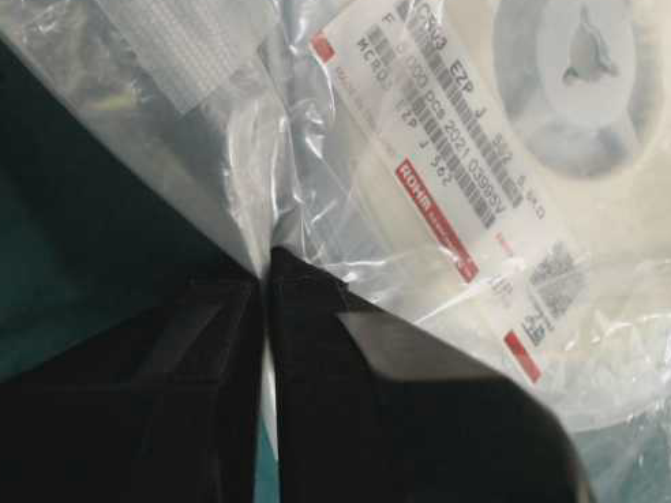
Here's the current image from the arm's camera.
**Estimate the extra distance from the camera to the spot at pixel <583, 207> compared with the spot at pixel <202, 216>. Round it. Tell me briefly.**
Something like 5 centimeters.

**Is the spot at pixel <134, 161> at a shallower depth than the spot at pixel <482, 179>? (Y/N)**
Y.

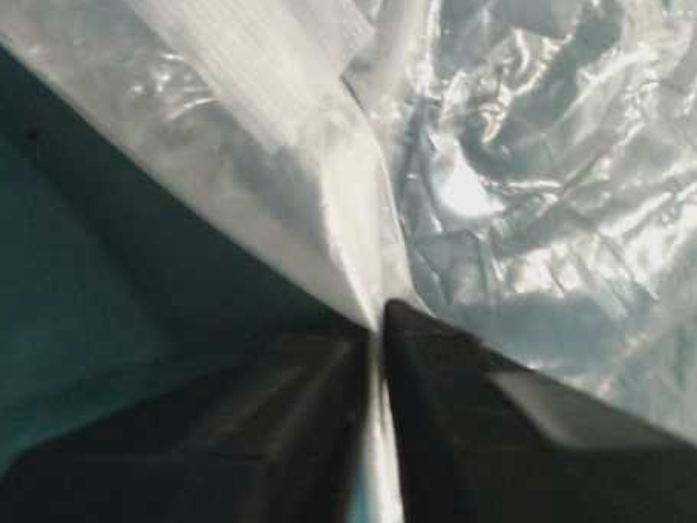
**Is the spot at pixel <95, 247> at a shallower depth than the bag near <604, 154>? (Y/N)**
Y.

